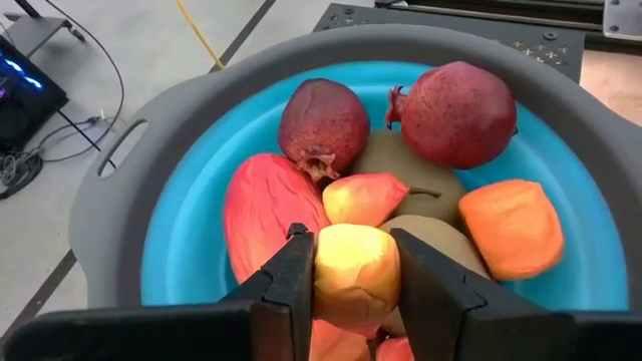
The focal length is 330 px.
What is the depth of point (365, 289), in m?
0.083
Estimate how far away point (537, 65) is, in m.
0.133
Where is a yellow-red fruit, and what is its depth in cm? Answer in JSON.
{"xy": [353, 269], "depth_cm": 8.3}
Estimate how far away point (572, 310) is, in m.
0.111
